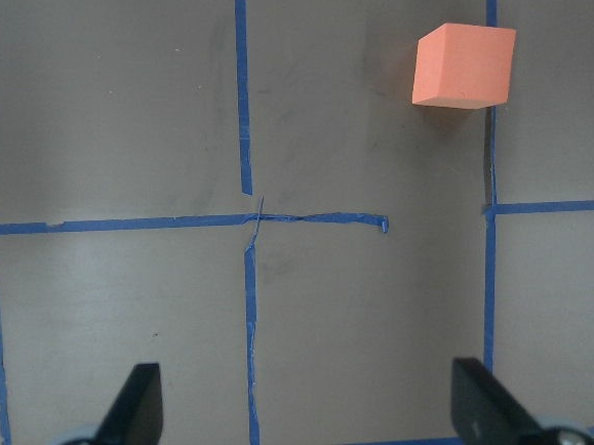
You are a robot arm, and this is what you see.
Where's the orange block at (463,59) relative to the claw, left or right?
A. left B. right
B. right

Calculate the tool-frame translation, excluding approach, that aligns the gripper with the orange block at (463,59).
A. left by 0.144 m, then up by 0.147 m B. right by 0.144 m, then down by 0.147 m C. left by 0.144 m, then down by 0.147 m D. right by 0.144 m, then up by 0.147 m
D. right by 0.144 m, then up by 0.147 m

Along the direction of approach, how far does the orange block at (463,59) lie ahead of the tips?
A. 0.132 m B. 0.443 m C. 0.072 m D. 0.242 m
D. 0.242 m

